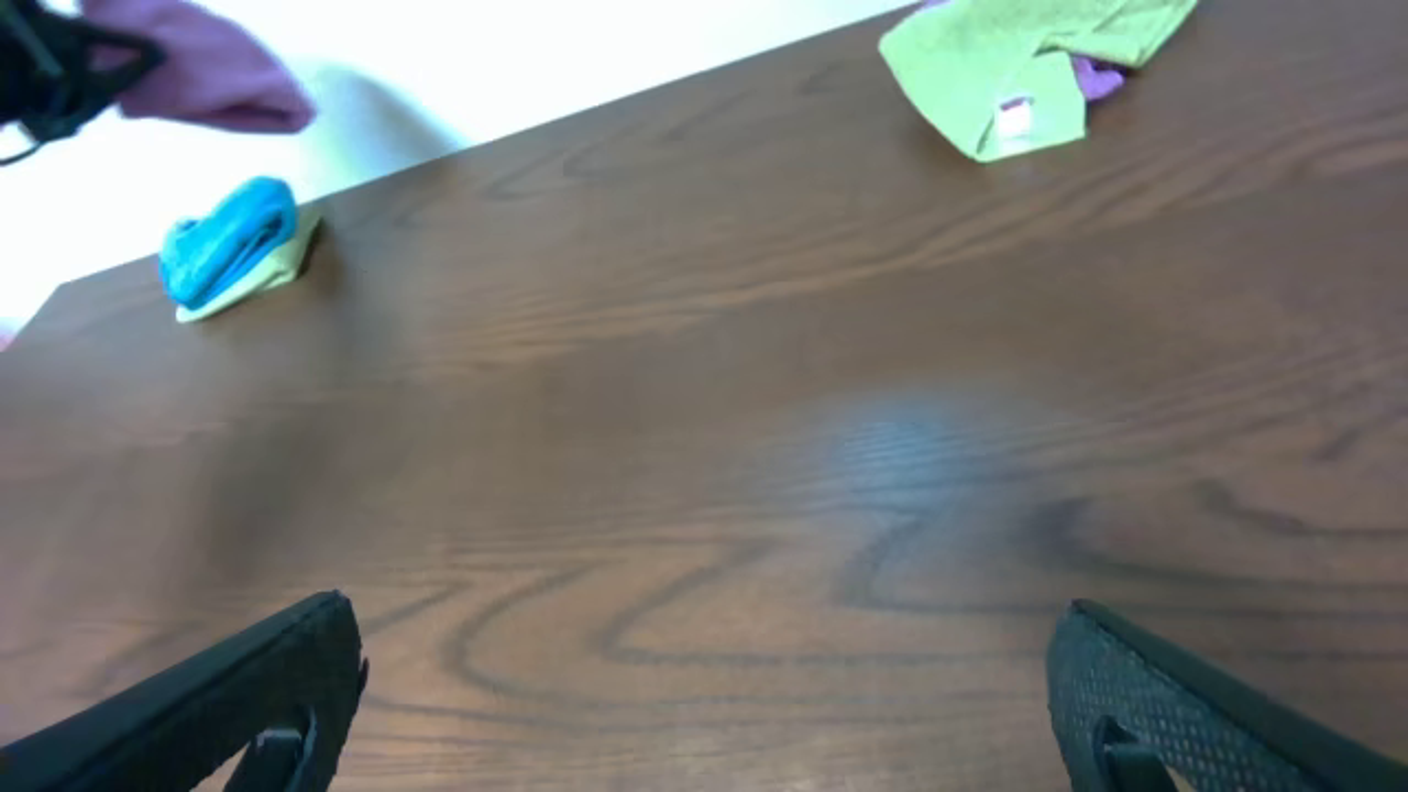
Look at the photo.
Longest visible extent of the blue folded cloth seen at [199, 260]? 16.0 cm
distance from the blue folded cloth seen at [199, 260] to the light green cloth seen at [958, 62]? 74.4 cm
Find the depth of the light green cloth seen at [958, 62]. 49.9 cm
